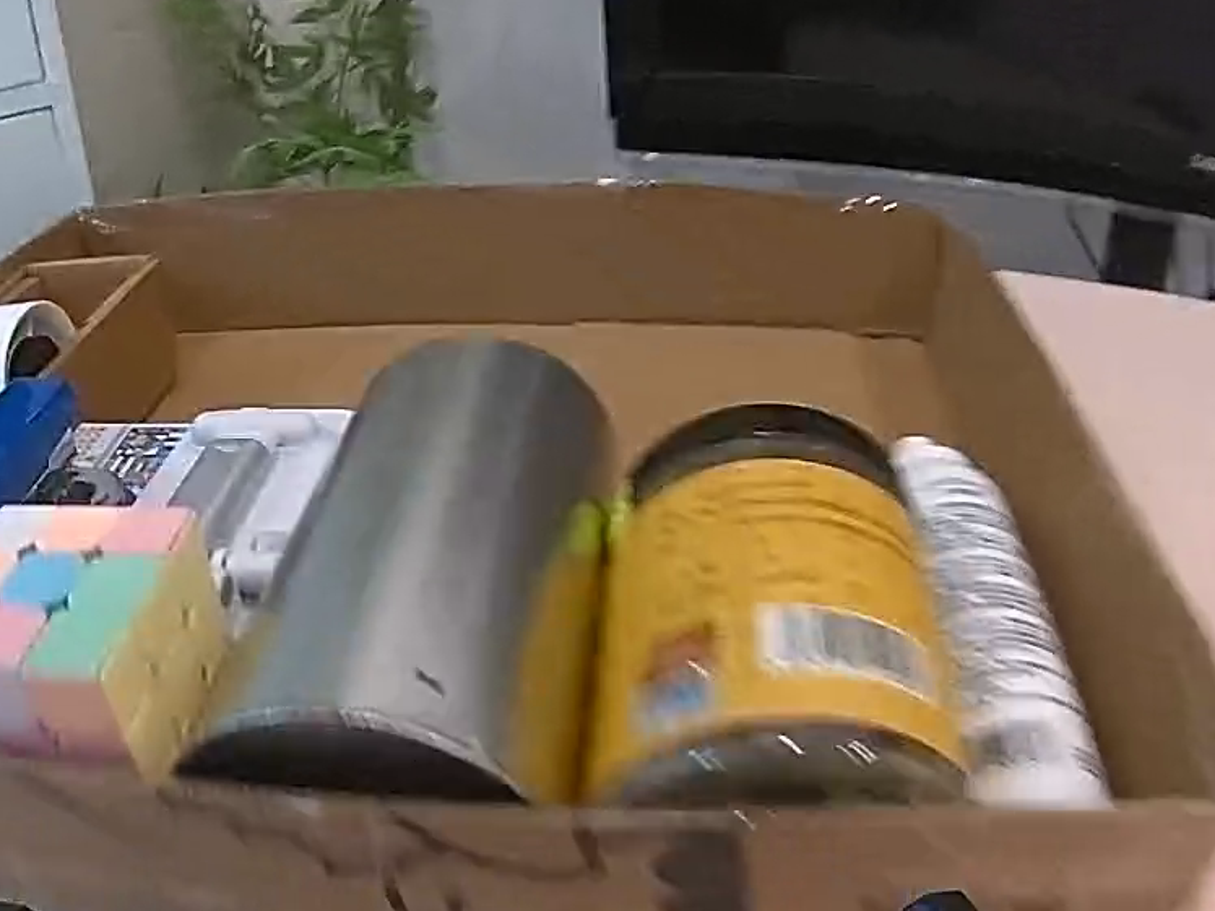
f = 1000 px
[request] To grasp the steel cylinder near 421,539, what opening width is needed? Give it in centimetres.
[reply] about 8 cm
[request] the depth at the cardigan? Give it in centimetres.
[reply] no cardigan visible
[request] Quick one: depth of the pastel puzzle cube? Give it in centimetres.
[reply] about 21 cm
